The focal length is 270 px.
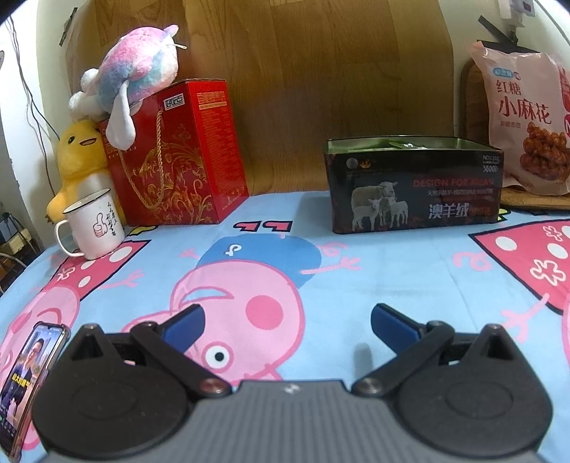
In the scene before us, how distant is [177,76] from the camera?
373 mm

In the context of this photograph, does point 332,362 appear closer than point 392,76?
Yes

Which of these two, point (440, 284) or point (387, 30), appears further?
point (387, 30)

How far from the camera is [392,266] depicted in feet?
0.69

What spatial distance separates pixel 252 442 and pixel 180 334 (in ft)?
0.26

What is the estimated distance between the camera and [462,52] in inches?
10.74

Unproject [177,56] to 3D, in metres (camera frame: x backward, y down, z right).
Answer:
(-0.352, -0.339, -0.203)

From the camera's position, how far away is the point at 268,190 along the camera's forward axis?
426mm

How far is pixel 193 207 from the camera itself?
34.2 cm

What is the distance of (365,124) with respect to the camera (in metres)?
0.37

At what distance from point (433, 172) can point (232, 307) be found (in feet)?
0.71

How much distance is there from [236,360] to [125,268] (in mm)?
209

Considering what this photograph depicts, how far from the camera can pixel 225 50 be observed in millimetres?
339

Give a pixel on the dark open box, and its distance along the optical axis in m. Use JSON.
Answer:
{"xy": [413, 185], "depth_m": 0.233}

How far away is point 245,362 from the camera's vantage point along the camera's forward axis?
0.15 metres

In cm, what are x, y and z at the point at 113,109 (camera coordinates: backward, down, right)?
(-26.3, -18.3, -23.7)

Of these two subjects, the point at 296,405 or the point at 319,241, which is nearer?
the point at 296,405

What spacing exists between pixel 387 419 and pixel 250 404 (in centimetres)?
3.2
